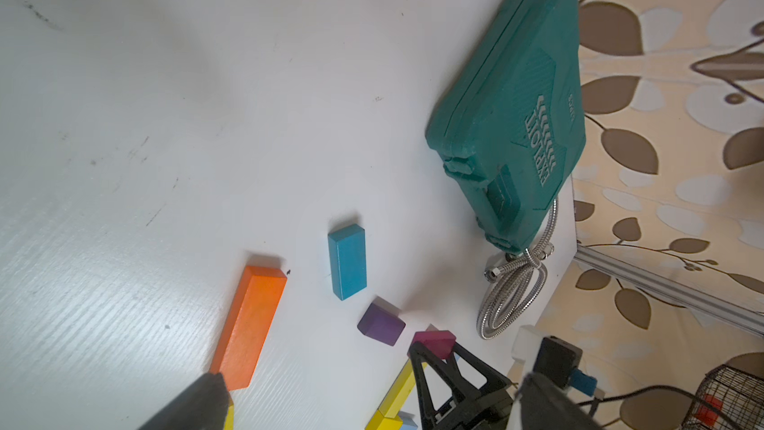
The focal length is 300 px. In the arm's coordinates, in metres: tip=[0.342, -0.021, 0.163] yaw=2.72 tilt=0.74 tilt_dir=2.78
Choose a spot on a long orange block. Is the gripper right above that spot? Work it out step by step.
Long orange block: at (258, 291)
Where the gripper would land: (220, 227)
Gap right in the image ≈ 0.012 m
Gap up in the image ≈ -0.047 m
Image right, in the arm's axes = (cos(yaw), sin(yaw)) = (cos(2.72), sin(2.72)) = (-0.912, 0.409)
Image up, in the arm's axes = (-sin(yaw), cos(yaw)) = (-0.409, -0.912)
Move = gap right · image right + gap up · image up = 0.012 · (-0.912, 0.409) + (-0.047) · (-0.409, -0.912) = (0.008, 0.048) m
New position = tip + move = (0.342, -0.021) + (0.008, 0.048) = (0.350, 0.027) m
Length of the move = √(0.008² + 0.048²) = 0.049 m
Lined up (within 0.02 m)? 0.049 ≥ 0.02, so no
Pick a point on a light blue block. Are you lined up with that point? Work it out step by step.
Light blue block: at (348, 239)
Where the gripper would land: (220, 227)
Gap right in the image ≈ 0.091 m
Gap up in the image ≈ -0.034 m
Image right, in the arm's axes = (cos(yaw), sin(yaw)) = (cos(2.72), sin(2.72)) = (-0.912, 0.409)
Image up, in the arm's axes = (-sin(yaw), cos(yaw)) = (-0.409, -0.912)
Move = gap right · image right + gap up · image up = 0.091 · (-0.912, 0.409) + (-0.034) · (-0.409, -0.912) = (-0.069, 0.068) m
New position = tip + move = (0.342, -0.021) + (-0.069, 0.068) = (0.273, 0.047) m
Length of the move = √((-0.069)² + 0.068²) = 0.097 m
Lined up (within 0.02 m)? 0.097 ≥ 0.02, so no
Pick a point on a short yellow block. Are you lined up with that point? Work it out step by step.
Short yellow block: at (384, 427)
Where the gripper would land: (220, 227)
Gap right in the image ≈ 0.140 m
Gap up in the image ≈ -0.319 m
Image right, in the arm's axes = (cos(yaw), sin(yaw)) = (cos(2.72), sin(2.72)) = (-0.912, 0.409)
Image up, in the arm's axes = (-sin(yaw), cos(yaw)) = (-0.409, -0.912)
Move = gap right · image right + gap up · image up = 0.140 · (-0.912, 0.409) + (-0.319) · (-0.409, -0.912) = (0.003, 0.348) m
New position = tip + move = (0.342, -0.021) + (0.003, 0.348) = (0.345, 0.327) m
Length of the move = √(0.003² + 0.348²) = 0.348 m
Lined up (within 0.02 m)? 0.348 ≥ 0.02, so no
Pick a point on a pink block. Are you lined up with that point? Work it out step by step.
Pink block: at (438, 340)
Where the gripper would land: (220, 227)
Gap right in the image ≈ 0.195 m
Gap up in the image ≈ -0.189 m
Image right, in the arm's axes = (cos(yaw), sin(yaw)) = (cos(2.72), sin(2.72)) = (-0.912, 0.409)
Image up, in the arm's axes = (-sin(yaw), cos(yaw)) = (-0.409, -0.912)
Move = gap right · image right + gap up · image up = 0.195 · (-0.912, 0.409) + (-0.189) · (-0.409, -0.912) = (-0.101, 0.252) m
New position = tip + move = (0.342, -0.021) + (-0.101, 0.252) = (0.241, 0.231) m
Length of the move = √((-0.101)² + 0.252²) = 0.271 m
Lined up (within 0.02 m)? 0.271 ≥ 0.02, so no
